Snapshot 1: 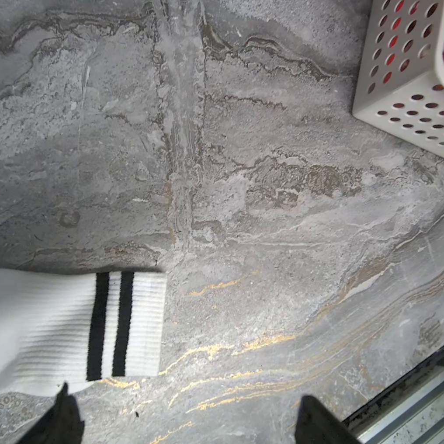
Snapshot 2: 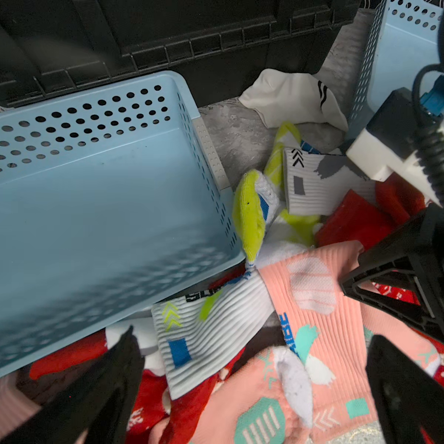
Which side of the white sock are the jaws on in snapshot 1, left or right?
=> right
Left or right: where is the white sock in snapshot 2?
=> right
